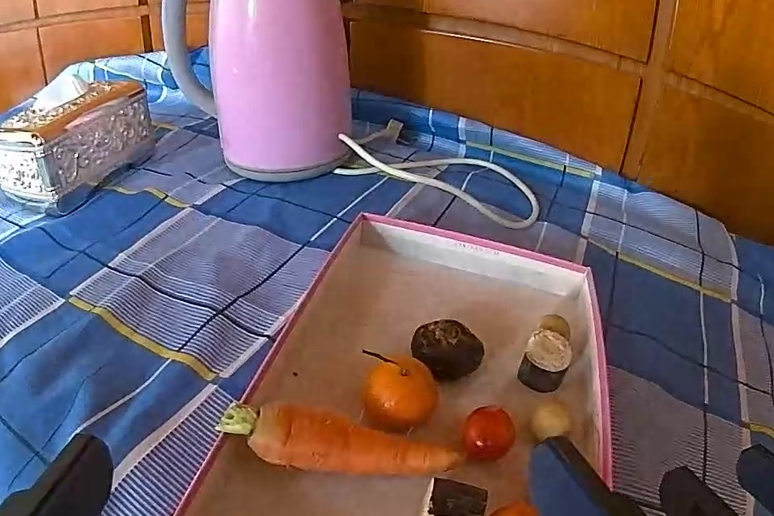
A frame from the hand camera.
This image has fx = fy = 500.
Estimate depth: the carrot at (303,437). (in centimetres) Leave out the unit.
22

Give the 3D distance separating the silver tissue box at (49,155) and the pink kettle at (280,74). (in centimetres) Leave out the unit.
24

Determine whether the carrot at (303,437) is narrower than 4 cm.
yes

